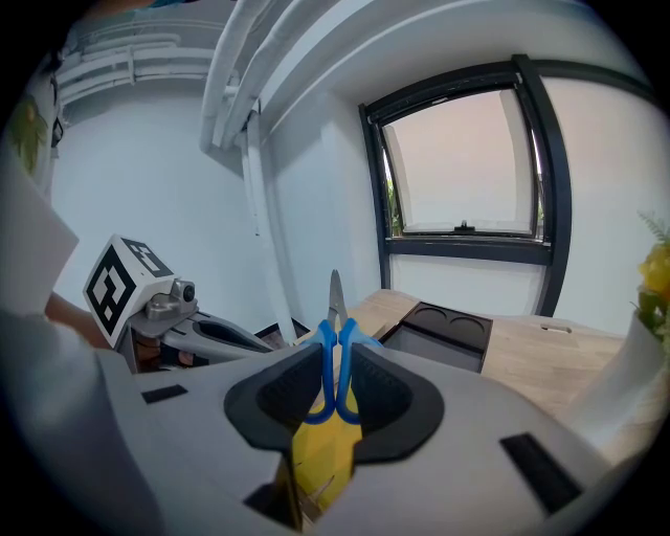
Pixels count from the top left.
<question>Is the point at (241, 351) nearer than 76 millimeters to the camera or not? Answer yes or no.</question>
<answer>no</answer>
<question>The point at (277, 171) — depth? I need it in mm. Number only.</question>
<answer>1134</answer>
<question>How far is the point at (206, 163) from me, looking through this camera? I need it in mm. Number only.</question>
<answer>1028</answer>
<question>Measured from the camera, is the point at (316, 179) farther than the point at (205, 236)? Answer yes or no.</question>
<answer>no</answer>
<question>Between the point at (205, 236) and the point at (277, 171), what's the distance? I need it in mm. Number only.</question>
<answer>832</answer>
